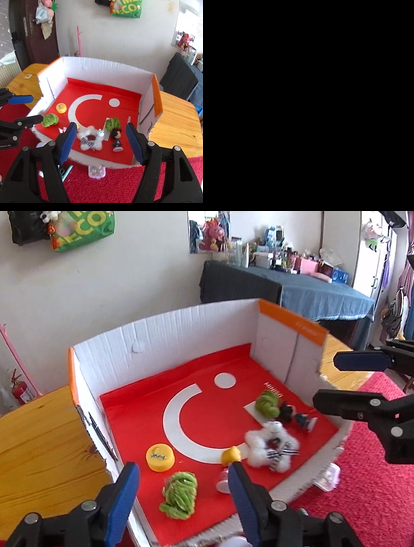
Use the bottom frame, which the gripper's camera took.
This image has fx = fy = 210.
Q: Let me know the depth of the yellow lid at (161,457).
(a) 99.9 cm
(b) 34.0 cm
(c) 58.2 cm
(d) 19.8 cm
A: d
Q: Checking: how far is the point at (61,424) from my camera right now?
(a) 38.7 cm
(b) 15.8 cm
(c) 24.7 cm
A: c
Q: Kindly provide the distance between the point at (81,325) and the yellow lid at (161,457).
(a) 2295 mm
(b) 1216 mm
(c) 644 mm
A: b
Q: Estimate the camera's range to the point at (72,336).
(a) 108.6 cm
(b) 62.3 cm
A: a
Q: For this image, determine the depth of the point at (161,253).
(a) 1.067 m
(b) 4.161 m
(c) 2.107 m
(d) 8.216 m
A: a
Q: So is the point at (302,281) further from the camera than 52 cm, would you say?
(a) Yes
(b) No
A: a
